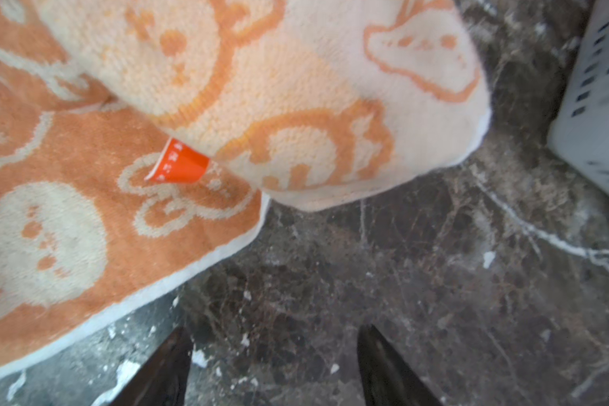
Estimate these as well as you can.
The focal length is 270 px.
end effector advance needed to reach the cloth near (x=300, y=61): 2.5 centimetres
sideways offset of the cloth from fingertips: Right by 0.9 centimetres
